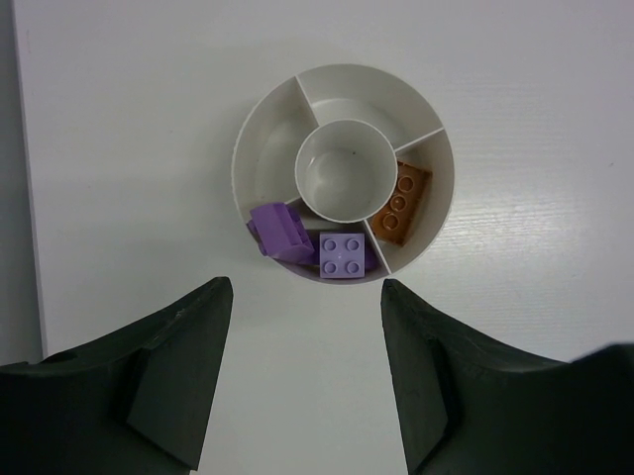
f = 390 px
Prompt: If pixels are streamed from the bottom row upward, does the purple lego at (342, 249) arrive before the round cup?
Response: yes

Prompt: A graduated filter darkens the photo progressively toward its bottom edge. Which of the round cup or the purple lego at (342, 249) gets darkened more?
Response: the purple lego

